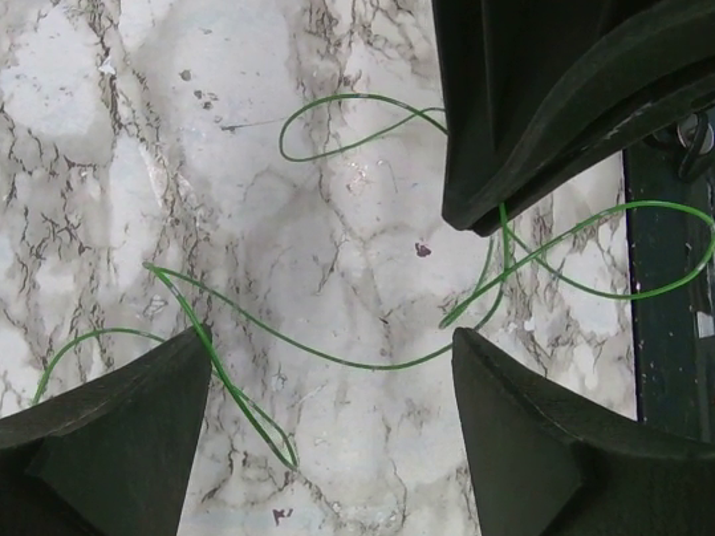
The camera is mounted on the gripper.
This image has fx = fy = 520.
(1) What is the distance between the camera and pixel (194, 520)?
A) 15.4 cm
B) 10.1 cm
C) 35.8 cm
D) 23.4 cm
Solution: D) 23.4 cm
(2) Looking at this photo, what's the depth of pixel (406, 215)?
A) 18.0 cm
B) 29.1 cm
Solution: B) 29.1 cm
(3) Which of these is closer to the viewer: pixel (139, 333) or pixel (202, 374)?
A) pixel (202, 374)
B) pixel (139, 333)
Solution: A) pixel (202, 374)
